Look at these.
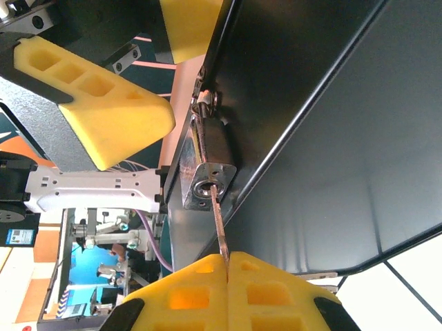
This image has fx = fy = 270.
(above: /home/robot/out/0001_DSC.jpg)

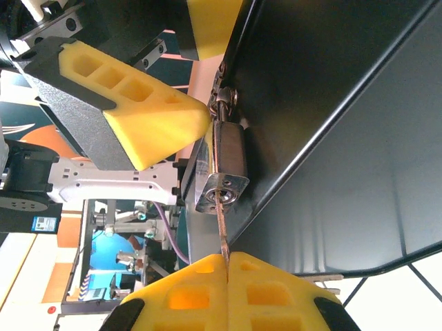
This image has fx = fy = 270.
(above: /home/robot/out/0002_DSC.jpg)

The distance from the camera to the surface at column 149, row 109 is 10 centimetres.
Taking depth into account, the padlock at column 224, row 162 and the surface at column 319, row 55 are 5 centimetres apart.
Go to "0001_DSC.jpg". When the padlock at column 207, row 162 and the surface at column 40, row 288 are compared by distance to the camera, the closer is the padlock at column 207, row 162.
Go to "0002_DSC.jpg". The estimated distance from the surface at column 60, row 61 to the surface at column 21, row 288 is 437 centimetres.
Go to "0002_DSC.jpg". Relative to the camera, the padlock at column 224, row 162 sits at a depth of 11 centimetres.
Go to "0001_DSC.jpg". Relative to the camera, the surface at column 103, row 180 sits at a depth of 43 centimetres.
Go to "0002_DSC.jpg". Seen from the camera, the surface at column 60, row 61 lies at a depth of 10 centimetres.
